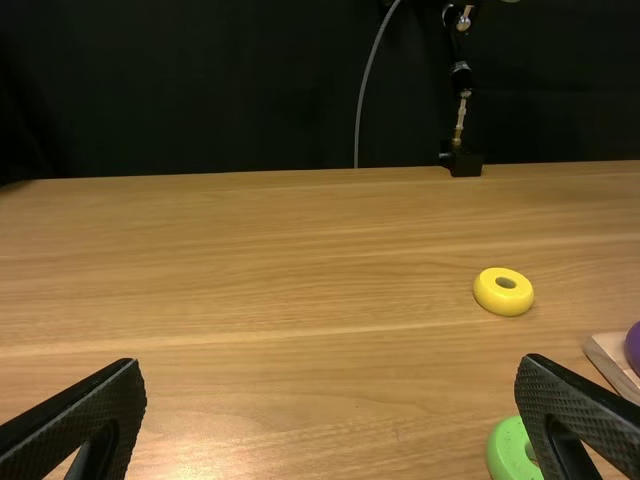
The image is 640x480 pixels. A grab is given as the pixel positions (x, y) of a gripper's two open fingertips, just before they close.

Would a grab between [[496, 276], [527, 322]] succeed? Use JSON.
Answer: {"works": true}

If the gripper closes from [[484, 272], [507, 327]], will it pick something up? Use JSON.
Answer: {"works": true}

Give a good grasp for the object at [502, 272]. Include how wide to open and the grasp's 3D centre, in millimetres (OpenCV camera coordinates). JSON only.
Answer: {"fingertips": [[460, 285], [545, 311]], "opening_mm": 70, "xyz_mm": [154, 52, 338]}

